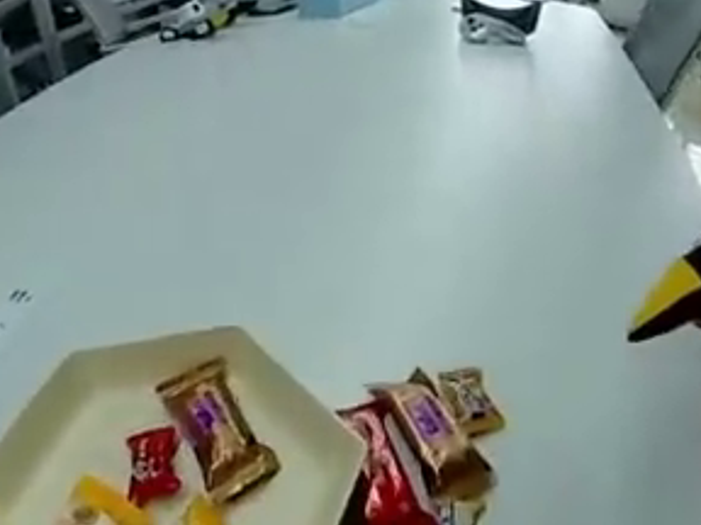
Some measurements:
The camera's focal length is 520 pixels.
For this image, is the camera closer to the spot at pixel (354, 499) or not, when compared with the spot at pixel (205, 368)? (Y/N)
Y
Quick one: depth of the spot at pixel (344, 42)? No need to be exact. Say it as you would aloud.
Ninety-three centimetres
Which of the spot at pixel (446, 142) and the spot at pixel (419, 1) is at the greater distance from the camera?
The spot at pixel (419, 1)
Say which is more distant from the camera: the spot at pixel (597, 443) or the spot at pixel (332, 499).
The spot at pixel (597, 443)
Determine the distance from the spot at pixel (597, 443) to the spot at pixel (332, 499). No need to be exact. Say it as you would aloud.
Fifteen centimetres
